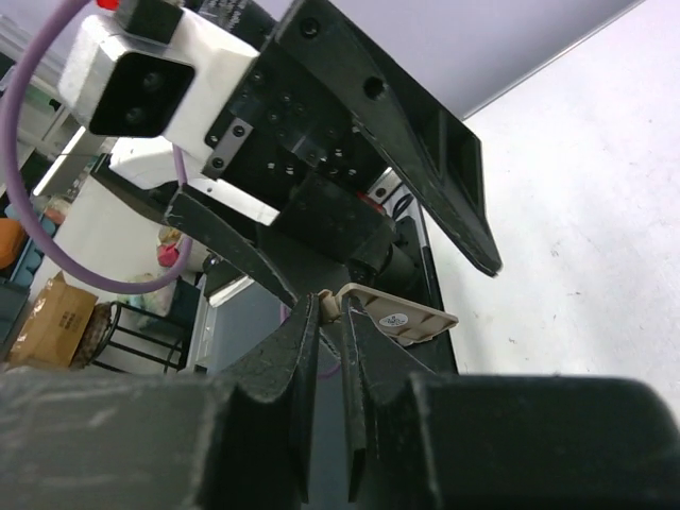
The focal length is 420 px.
Q1. Am I right that the spot at pixel (386, 55) is closer to the camera than the spot at pixel (305, 224), or not? (Y/N)
A1. Y

Q2. Am I right that the spot at pixel (268, 323) is closer to the camera than the spot at pixel (274, 147), or not? (Y/N)
A2. N

Q3. Am I right that the spot at pixel (647, 283) is closer to the camera than the spot at pixel (437, 136), or not? (Y/N)
A3. N

Q4. i need the depth for the spot at pixel (636, 292)
Write numbers in words.
A4. fifteen inches

